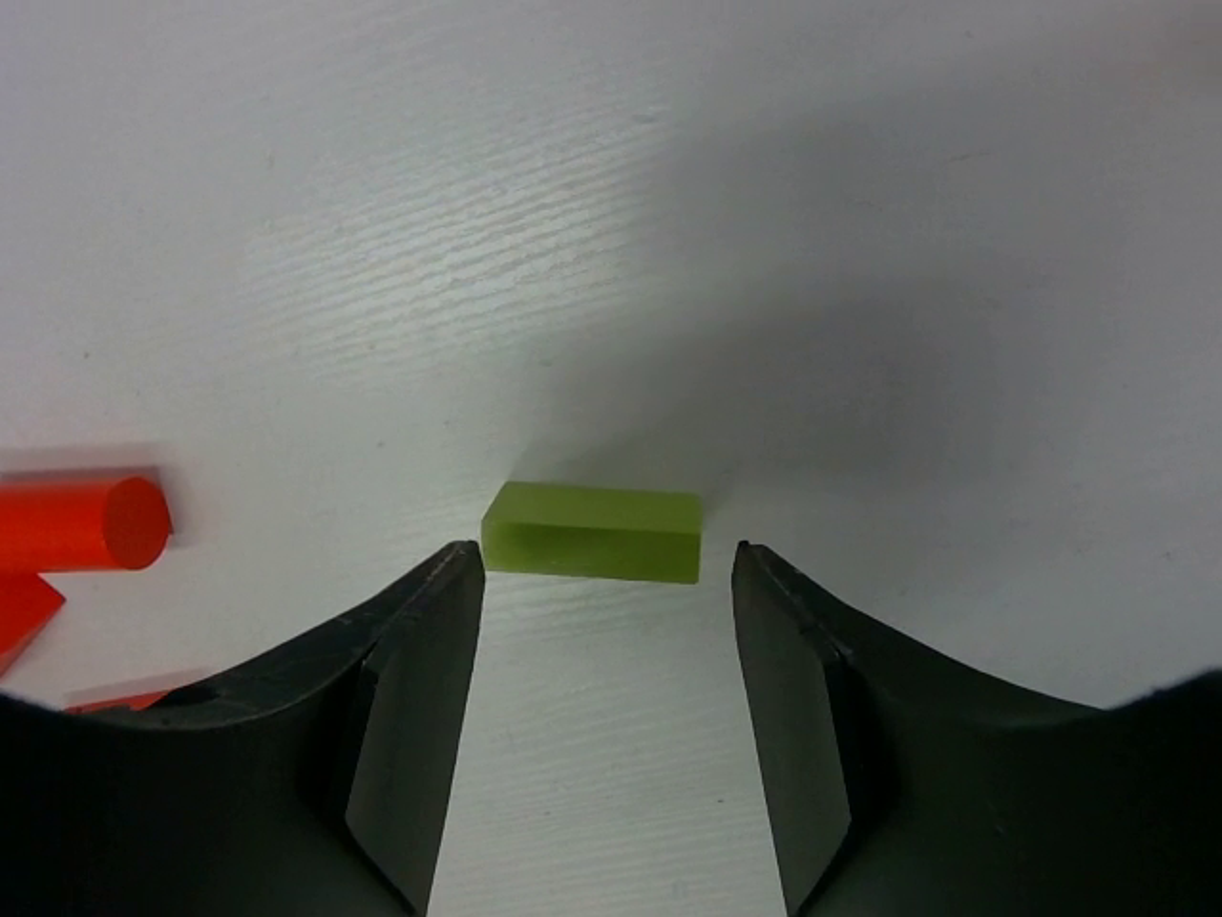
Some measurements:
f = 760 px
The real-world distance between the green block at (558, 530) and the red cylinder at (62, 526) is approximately 0.12 m.
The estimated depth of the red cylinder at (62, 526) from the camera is 0.18 m.
